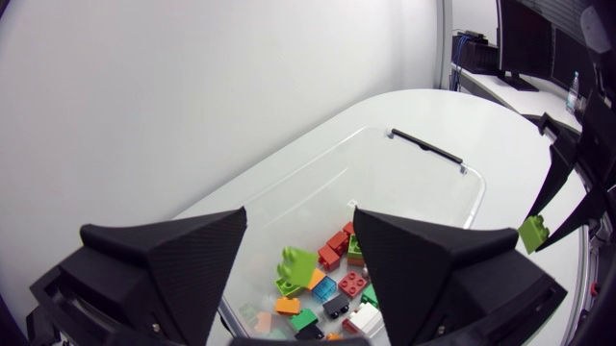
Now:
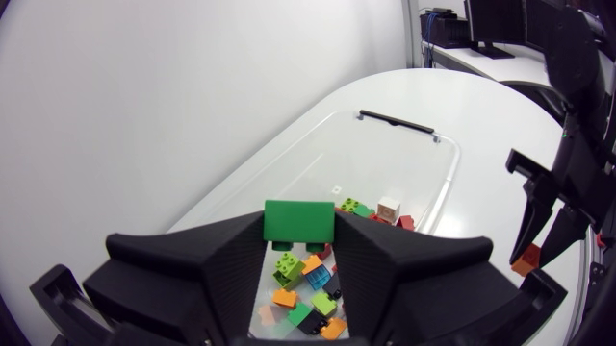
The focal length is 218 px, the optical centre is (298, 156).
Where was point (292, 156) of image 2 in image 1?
[318, 166]
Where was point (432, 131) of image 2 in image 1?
[461, 161]
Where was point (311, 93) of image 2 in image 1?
[337, 100]
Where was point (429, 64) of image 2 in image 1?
[455, 87]
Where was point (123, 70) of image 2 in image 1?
[151, 50]
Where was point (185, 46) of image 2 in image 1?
[218, 35]
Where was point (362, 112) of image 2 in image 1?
[394, 131]
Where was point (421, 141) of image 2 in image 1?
[448, 170]
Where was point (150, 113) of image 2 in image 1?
[173, 98]
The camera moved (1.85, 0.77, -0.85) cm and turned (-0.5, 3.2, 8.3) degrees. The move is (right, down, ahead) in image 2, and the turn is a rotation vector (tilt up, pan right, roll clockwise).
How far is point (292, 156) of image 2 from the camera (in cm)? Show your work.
Match in image 1: (318, 166)
Lens distortion: small
Corrected for the turn = (318, 166) rotated by (0.5, -3.2, -8.3) degrees = (307, 162)
Disparity in x = 307 - 292 = 15 px
Pixels from centre = 307 - 298 = 9 px
Depth = (focal length * move right - pixels from centre * move ahead) / disparity = (218 * 1.85 - 9 * (-0.85)) / 15 = (403.3 - (-7.65)) / 15 = 410.95 / 15 = 27.4 cm
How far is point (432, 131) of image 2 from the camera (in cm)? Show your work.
Match in image 1: (461, 161)
Lens distortion: too large to triangulate
Estimated depth ~ 22.1 cm
